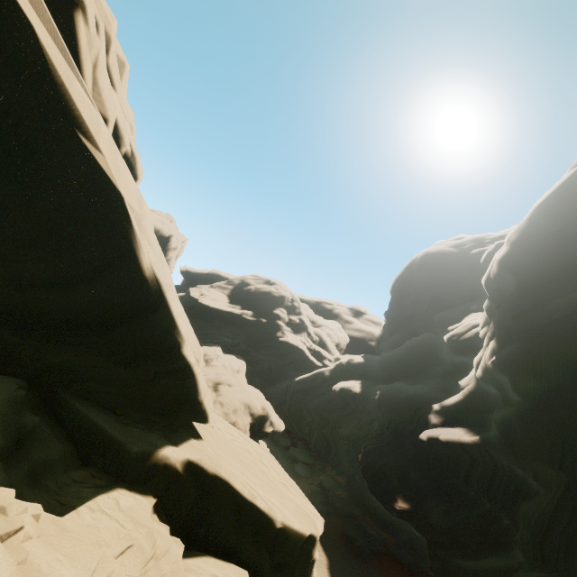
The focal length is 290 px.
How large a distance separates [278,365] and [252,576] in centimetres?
5325

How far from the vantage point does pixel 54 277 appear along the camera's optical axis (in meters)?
5.22

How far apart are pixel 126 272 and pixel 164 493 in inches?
205

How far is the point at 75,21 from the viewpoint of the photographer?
7.02 m

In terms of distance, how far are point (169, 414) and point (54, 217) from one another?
18.3 feet

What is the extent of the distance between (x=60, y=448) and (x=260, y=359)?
54.8 m

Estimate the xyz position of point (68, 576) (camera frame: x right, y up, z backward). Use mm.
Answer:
(-2143, -2812, -2816)

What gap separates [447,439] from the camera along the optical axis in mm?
23453

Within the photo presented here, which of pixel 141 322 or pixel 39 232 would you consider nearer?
pixel 39 232

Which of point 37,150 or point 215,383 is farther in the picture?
point 215,383

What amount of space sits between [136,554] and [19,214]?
19.2ft

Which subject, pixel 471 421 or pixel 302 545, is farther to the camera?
pixel 471 421

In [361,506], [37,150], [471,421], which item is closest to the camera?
[37,150]

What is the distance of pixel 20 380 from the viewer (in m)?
6.30

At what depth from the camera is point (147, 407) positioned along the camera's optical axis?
25.1ft

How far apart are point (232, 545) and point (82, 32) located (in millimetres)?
13453

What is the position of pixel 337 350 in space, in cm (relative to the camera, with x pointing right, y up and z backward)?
(1274, -1601, -7481)

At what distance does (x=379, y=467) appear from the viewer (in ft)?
91.3

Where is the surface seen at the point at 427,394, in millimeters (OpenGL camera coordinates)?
(15857, -12060, -32844)

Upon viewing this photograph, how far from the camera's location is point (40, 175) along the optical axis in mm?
4508

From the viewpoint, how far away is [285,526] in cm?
807

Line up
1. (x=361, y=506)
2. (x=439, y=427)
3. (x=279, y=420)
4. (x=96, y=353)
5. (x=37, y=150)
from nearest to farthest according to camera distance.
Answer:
(x=37, y=150), (x=96, y=353), (x=439, y=427), (x=361, y=506), (x=279, y=420)

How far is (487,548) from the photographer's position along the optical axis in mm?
18422
